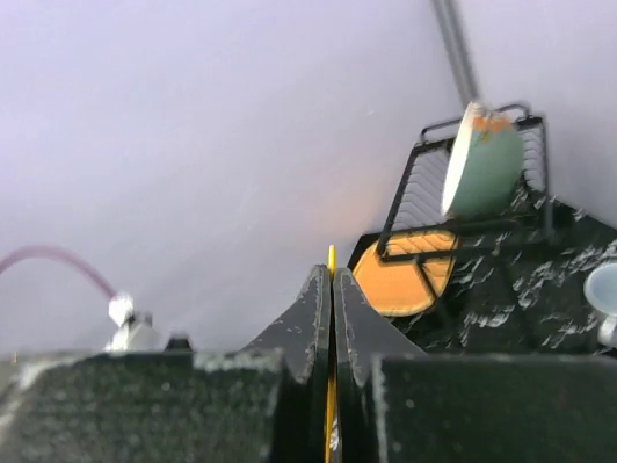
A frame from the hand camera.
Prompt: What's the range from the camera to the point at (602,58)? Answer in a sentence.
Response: I'd say 54.3 centimetres.

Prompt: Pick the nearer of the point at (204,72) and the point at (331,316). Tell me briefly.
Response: The point at (331,316), by the look of it.

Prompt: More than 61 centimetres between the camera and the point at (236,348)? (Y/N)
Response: Y

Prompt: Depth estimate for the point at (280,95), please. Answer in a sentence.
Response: The point at (280,95) sits about 74.3 centimetres away.

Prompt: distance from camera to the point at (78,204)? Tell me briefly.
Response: About 71.7 centimetres from the camera.

